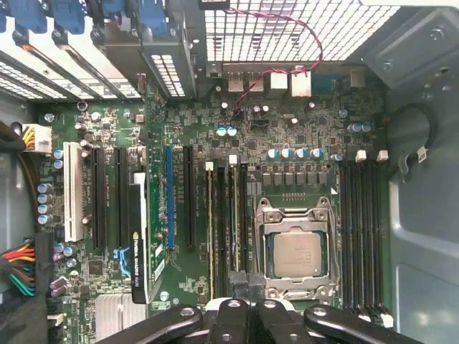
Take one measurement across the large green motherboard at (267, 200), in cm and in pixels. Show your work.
Actual size ≈ 27.4 cm
Endpoints: (84, 218), (383, 190)
Apparent size = √((383 − 84)² + (218 − 190)²) = 300 px
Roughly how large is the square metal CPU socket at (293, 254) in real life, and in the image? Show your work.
Actual size ≈ 4.4 cm
Endpoints: (273, 254), (321, 254)
Apparent size = 321 − 273 = 48 px
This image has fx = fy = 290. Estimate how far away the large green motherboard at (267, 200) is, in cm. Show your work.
Depth = focal length × actual size ÷ apparent size = 290 × 27.4 ÷ 300 = 26.5 cm
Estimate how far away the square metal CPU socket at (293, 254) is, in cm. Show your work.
Depth = focal length × actual size ÷ apparent size = 290 × 4.4 ÷ 48 = 26.6 cm
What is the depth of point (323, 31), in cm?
18.0
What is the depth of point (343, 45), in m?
0.20
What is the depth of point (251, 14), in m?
0.16
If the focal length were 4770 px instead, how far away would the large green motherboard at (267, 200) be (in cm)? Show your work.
Depth = focal length × actual size ÷ apparent size = 4770 × 27.4 ÷ 300 = 435.7 cm
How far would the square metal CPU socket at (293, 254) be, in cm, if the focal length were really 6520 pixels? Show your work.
Depth = focal length × actual size ÷ apparent size = 6520 × 4.4 ÷ 48 = 597.7 cm
